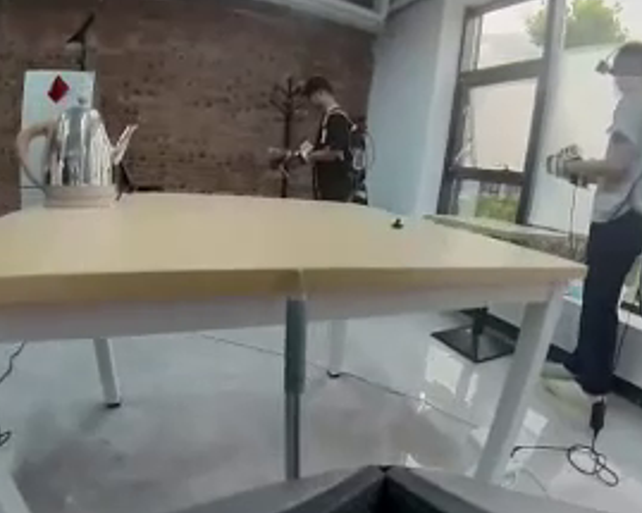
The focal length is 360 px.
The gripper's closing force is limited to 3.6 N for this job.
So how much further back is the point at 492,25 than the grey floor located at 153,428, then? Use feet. Approximately 4.7 ft.
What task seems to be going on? Two people appear to be operating handheld devices near a table, perhaps to control a robot.
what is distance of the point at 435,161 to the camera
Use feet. 9.4 ft, roughly.
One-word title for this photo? Workspace
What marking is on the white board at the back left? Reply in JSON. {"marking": "diamond", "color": "red"}
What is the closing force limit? The closing force limit is 3.6 N.
